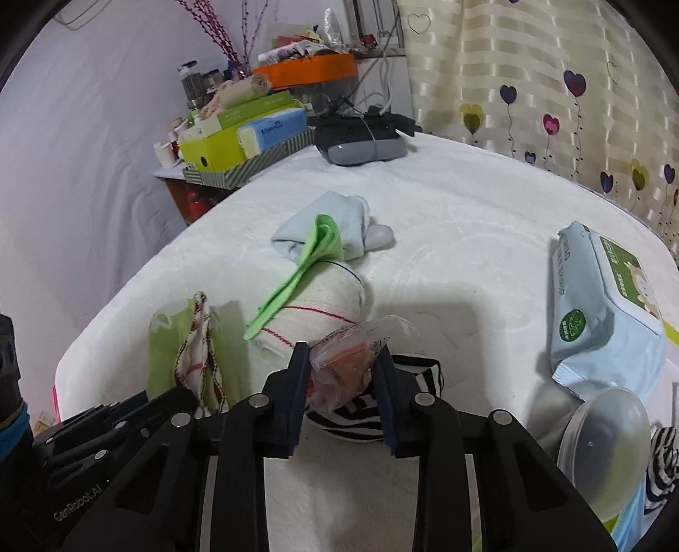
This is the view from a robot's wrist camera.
Question: From this vantage point, how far off is the surface at (545, 383)? Use a full sentence.
Answer: The depth of the surface at (545, 383) is 126 mm.

Question: Please compare the surface at (262, 406) and the surface at (493, 258) and say which is nearer to the camera. Use a full sentence.
Answer: Between the surface at (262, 406) and the surface at (493, 258), the one that comes first in depth is the surface at (262, 406).

Question: how far away is the surface at (542, 310) from the camera in this shot
Use a full sentence.
Answer: The image puts the surface at (542, 310) at a depth of 163 mm.

Question: Quick one: depth of the surface at (130, 295)? Use a full sentence.
Answer: Measured from the camera, the surface at (130, 295) is 251 mm away.

Question: What's the distance between the surface at (254, 288) and the surface at (383, 155)? Use a full sentence.
Answer: Measured in 3D, the distance from the surface at (254, 288) to the surface at (383, 155) is 283 mm.

